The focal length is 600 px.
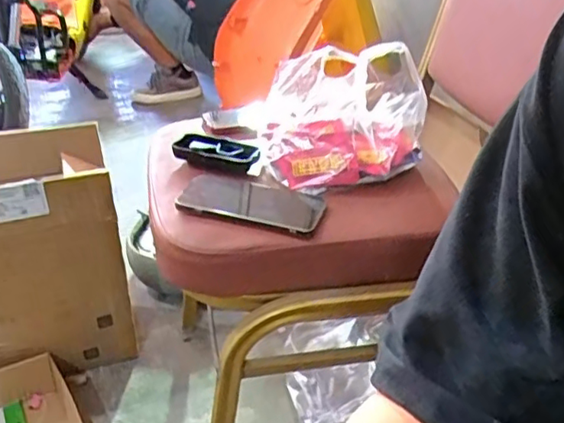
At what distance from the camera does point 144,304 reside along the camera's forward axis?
1.346 meters

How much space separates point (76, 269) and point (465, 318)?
2.666ft

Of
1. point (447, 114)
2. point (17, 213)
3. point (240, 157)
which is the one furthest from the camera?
point (447, 114)

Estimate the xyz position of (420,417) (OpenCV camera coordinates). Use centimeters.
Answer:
(8.7, 13.0, 38.0)

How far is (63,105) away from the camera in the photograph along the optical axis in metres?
2.525

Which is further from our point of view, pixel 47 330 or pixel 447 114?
pixel 447 114

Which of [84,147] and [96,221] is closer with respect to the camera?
[96,221]

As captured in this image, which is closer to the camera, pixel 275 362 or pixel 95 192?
pixel 275 362

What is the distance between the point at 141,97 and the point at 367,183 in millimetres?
1821

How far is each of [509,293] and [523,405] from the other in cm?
7.0

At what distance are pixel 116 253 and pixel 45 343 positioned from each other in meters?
0.205

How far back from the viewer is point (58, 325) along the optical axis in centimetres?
106.3

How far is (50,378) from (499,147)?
959 millimetres

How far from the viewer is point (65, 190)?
0.945 metres

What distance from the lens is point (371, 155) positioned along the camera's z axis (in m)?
0.762

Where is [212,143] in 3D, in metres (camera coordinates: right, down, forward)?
(-0.092, -0.090, 0.804)

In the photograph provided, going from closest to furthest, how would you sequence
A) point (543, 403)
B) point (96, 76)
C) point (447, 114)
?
point (543, 403) → point (447, 114) → point (96, 76)

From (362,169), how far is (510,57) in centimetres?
31.6

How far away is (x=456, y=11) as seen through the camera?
2.878ft

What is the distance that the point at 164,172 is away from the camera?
80.4 cm

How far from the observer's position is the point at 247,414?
107.6 cm

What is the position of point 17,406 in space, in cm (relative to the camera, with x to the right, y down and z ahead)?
(-46.0, 33.9, 104.8)

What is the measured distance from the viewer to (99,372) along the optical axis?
45.67 inches
